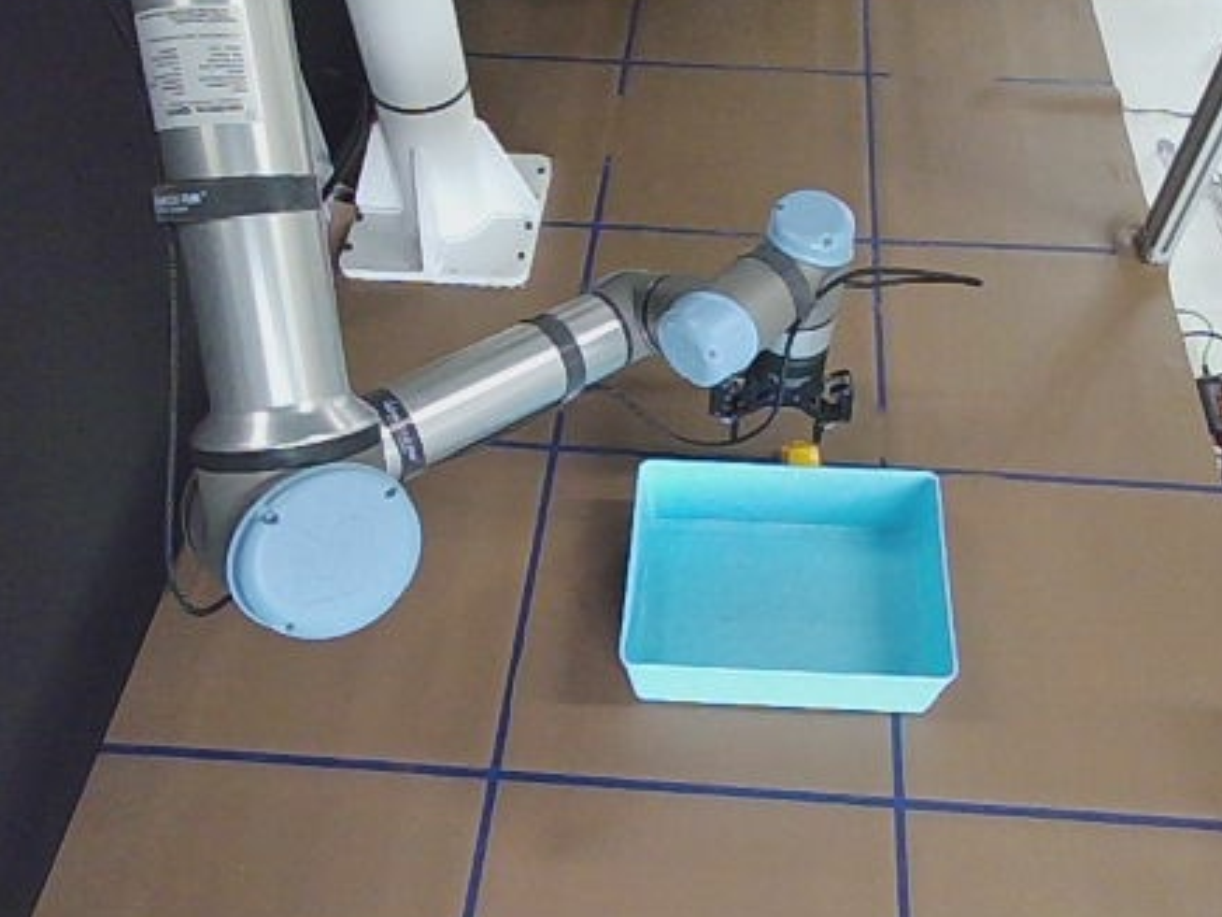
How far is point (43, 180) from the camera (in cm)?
100.2
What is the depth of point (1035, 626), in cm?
111.9
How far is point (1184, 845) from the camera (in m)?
0.983
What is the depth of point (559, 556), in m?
1.164
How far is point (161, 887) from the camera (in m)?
0.963
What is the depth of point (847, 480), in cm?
112.9
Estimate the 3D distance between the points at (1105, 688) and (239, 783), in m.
0.881
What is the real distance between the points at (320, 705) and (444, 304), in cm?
57.6
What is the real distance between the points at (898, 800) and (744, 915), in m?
0.185
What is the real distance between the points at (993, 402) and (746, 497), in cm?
36.1
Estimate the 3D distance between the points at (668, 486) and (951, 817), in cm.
44.8
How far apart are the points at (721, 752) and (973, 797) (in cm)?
24.9
